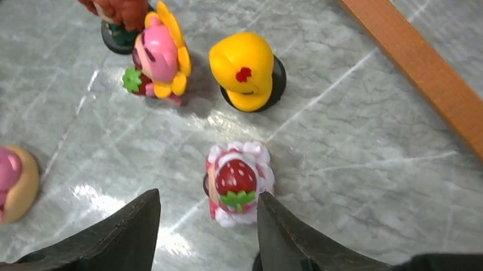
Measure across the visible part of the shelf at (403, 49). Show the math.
True size ≈ 2.1 cm
Edges: (392, 59), (420, 35)
Apparent size = √((420 − 392)² + (59 − 35)²) = 37 px
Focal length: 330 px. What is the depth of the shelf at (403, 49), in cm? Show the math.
Depth = focal length × true size / apparent size = 330 × 2.1 / 37 = 18.7 cm
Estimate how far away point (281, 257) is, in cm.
9.0
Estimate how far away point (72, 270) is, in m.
0.07
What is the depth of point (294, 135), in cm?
23.0
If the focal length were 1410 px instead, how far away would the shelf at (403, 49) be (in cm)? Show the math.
Depth = focal length × true size / apparent size = 1410 × 2.1 / 37 = 80.0 cm
